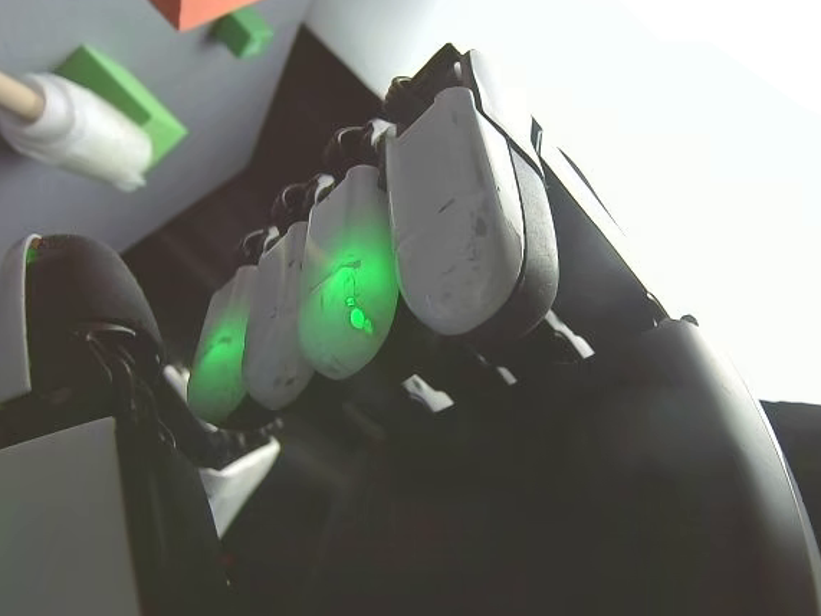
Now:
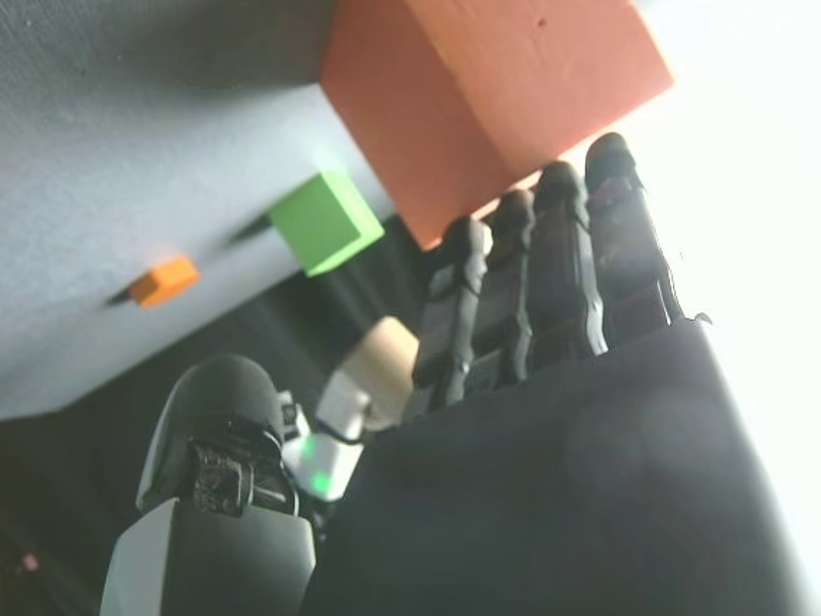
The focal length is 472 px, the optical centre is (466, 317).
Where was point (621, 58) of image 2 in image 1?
out of view
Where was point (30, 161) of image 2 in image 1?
out of view
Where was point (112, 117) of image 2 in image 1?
out of view
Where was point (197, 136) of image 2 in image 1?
out of view
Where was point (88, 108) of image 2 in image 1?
out of view
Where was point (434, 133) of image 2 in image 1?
out of view
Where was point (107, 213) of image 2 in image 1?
out of view
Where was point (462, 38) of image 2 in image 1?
out of view
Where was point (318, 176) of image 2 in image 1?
[79, 49]
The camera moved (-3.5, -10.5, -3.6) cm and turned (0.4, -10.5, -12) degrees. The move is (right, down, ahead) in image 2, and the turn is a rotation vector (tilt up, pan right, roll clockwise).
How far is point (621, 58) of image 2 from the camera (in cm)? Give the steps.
Same point in image 1: out of view, so can't triangulate
Depth ≈ 19.2 cm
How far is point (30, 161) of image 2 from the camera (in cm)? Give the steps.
Same point in image 1: out of view, so can't triangulate
Depth ≈ 16.7 cm
